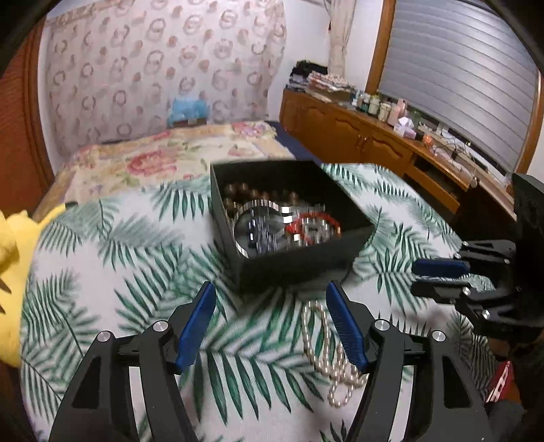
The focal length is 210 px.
Prompt: Has pixel <342, 273> got more than 20 inches of space between it and the camera? Yes or no?
Response: no

Prompt: distance camera pixel <156, 317>
In inches, please. Tell me briefly.
Response: Estimated at 6 inches.

Prompt: Along the viewing direction, how far away is pixel <336, 353> in inches? Answer in a sentence.
Response: That's 6 inches.

Prompt: Say how far pixel <274, 67> is from pixel <375, 96>. In inches, please. Tell me briefly.
Response: Just about 39 inches.

